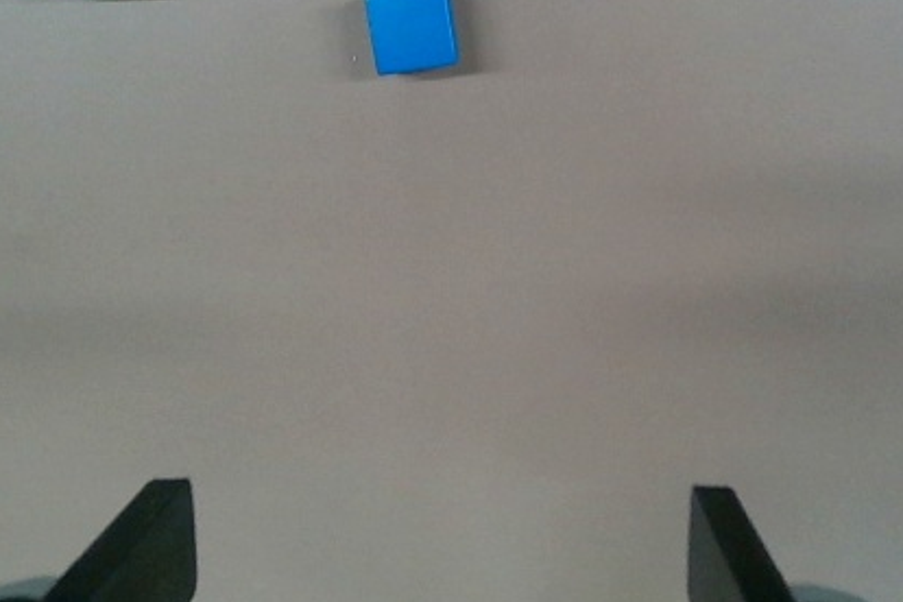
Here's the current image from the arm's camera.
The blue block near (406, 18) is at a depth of 0.504 meters.
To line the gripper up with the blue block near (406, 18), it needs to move 0.046 meters to the left.
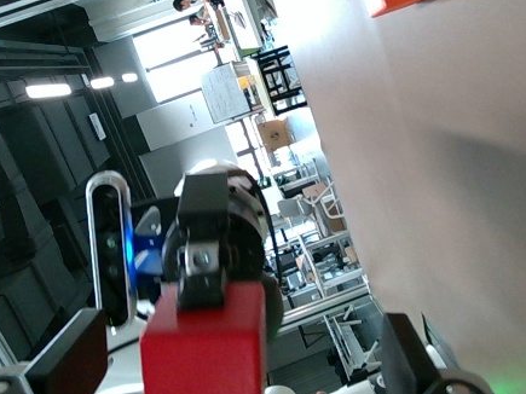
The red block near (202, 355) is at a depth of 0.223 meters.
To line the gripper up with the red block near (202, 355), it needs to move 0.026 meters to the left.
